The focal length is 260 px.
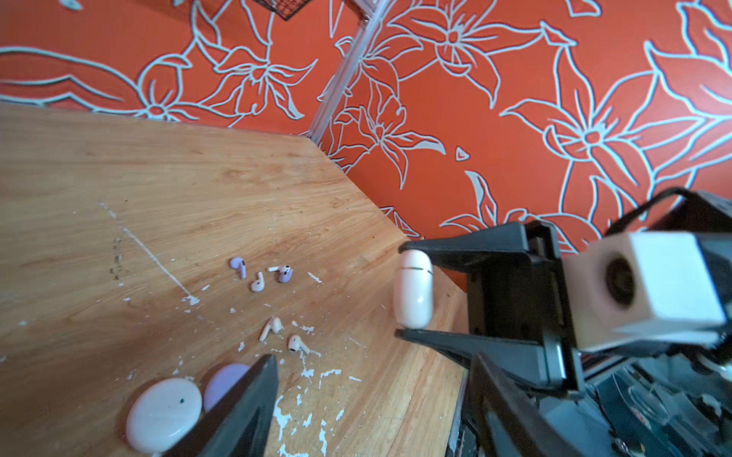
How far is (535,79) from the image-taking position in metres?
0.61

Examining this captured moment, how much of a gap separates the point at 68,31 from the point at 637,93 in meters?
1.01

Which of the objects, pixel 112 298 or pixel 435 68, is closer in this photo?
pixel 112 298

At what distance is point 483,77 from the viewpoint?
659 millimetres

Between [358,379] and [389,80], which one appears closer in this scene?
[358,379]

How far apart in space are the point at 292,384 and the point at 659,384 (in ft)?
5.06

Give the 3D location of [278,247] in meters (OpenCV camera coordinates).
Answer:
(-0.159, 0.044, 0.437)

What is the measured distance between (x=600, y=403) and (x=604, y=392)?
1.50 inches

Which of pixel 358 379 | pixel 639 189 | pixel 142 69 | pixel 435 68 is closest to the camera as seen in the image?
pixel 358 379

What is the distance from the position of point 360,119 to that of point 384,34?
233 mm

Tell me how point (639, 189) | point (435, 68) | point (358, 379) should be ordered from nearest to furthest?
point (358, 379)
point (639, 189)
point (435, 68)

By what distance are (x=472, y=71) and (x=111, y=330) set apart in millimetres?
807

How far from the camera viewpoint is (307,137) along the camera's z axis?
848 millimetres

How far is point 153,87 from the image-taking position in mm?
481

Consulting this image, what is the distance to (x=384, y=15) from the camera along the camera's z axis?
29.31 inches

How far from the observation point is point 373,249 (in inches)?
23.57

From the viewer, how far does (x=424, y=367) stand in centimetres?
43.0

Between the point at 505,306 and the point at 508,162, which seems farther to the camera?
the point at 508,162

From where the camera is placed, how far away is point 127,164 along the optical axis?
0.38 meters

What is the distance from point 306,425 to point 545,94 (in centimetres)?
76.0

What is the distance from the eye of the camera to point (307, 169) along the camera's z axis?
0.69 m

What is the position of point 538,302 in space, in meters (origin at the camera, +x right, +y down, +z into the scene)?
(0.100, 0.046, 0.154)

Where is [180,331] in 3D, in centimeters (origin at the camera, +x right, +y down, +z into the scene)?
(-20.5, 11.1, 27.3)
